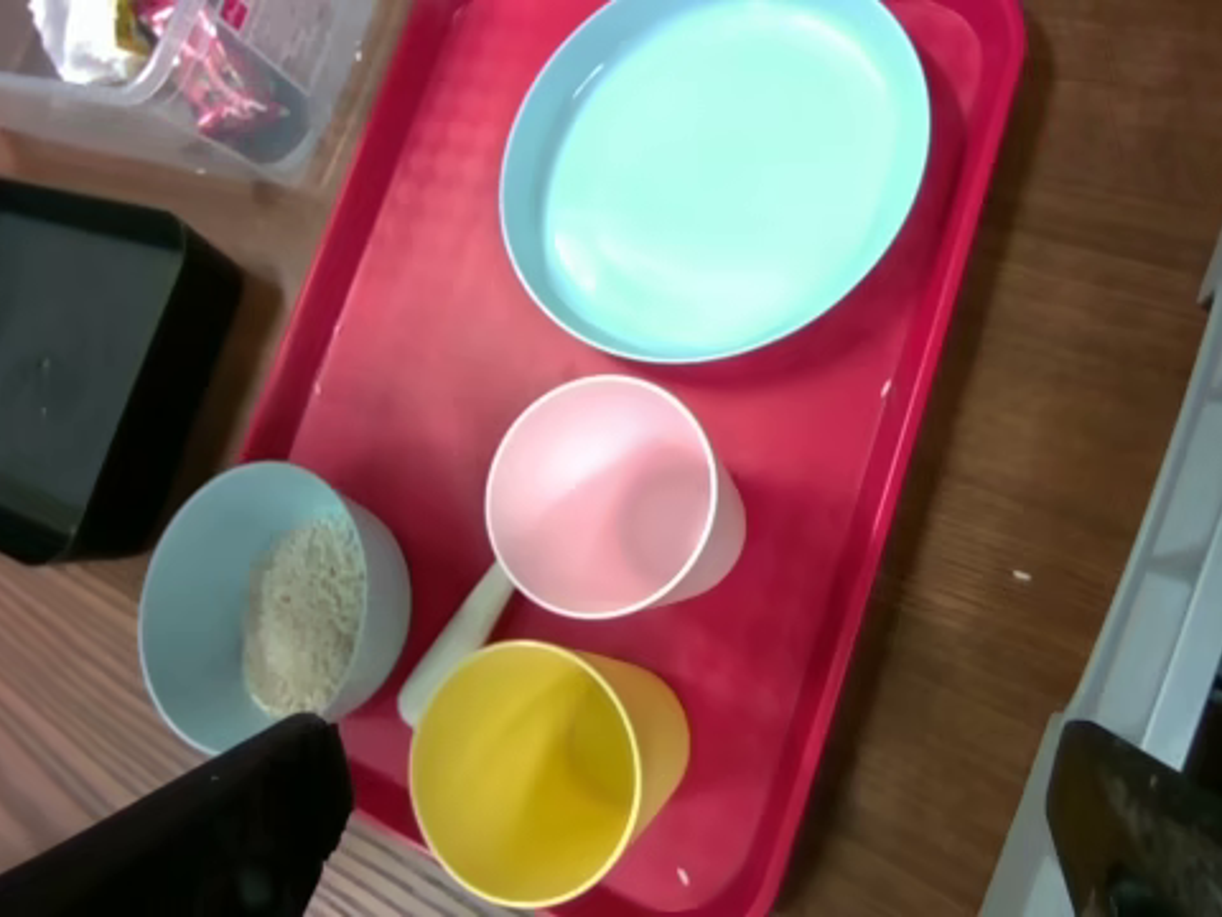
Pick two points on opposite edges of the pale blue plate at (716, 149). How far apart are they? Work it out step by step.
Actual size ≈ 18.4 cm
Edges: (502, 182), (920, 182)
Apparent size = 920 − 502 = 418 px
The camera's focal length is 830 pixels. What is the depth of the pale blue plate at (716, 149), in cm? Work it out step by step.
Depth = focal length × actual size ÷ apparent size = 830 × 18.4 ÷ 418 = 36.5 cm
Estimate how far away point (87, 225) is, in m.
0.47
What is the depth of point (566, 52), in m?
0.38
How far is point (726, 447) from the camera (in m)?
0.33
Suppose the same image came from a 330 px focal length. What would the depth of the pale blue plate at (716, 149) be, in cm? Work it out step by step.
Depth = focal length × actual size ÷ apparent size = 330 × 18.4 ÷ 418 = 14.5 cm
